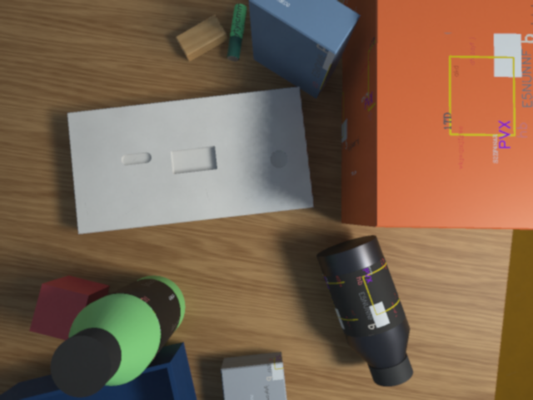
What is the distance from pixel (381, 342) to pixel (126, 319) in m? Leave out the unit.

0.17

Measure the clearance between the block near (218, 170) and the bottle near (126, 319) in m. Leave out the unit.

0.04

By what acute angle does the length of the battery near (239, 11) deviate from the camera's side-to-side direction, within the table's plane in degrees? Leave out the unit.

82

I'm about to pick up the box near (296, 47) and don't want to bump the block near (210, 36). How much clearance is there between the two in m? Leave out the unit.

0.03

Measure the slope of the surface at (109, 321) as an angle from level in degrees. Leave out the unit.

61

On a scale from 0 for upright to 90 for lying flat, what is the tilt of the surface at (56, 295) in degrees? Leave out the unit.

90

